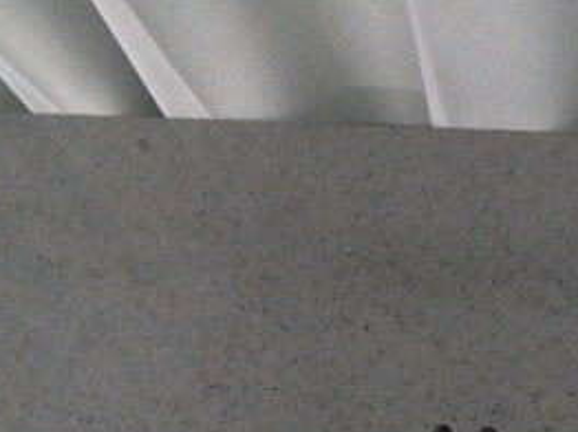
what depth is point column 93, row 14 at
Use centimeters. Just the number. 59.8
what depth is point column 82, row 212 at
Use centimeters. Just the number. 62.6
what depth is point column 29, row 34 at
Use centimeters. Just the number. 61.9
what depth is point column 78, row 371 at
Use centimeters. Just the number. 54.8
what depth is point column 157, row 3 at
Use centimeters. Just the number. 54.2
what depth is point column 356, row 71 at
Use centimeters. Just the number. 60.4
